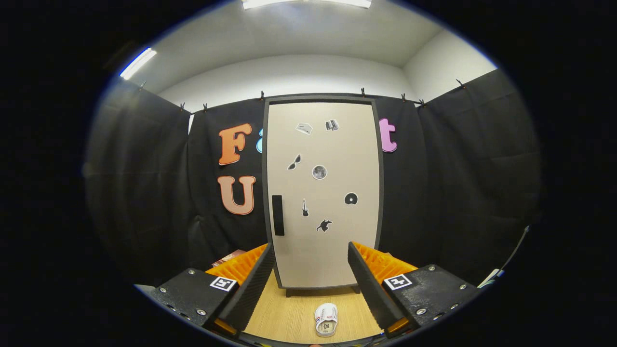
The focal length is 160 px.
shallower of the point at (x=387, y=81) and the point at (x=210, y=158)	the point at (x=210, y=158)
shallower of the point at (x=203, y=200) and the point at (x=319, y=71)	the point at (x=203, y=200)
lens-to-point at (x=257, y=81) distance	1.047 meters
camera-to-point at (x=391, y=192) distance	1.016 meters
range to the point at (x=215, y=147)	0.962 meters
